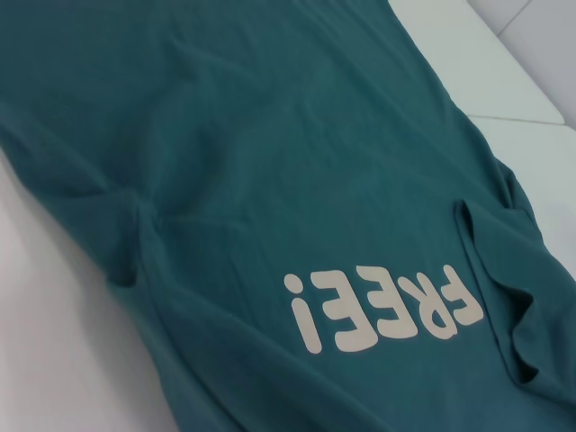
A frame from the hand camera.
Tell me the distance from the viewpoint to the point at (419, 90). A rough figure will do. Say it as you would aloud.
five hundred ninety-one millimetres
What depth does the camera see the puckered gather at pixel (140, 225) at? A rough figure will do. Say it as you would aloud.
two hundred eighty-seven millimetres
The point at (193, 313) further away than the point at (435, 274)? Write 1 for yes and 0 for no.
0
Which sits in front relative to the camera, the point at (563, 46) or the point at (65, 173)?
the point at (65, 173)
what is distance of the point at (444, 75) to the camera
A rough figure will do. Say it as you would aloud.
six hundred sixty-five millimetres
Compute the depth of the point at (100, 92) in camera coordinates. A rough figure will do. Say it as you would aloud.
three hundred forty-three millimetres
Can you estimate how far the point at (419, 90) is from the puckered gather at pixel (140, 225)? A rough figure will do. Say it as you would aloud.
four hundred two millimetres
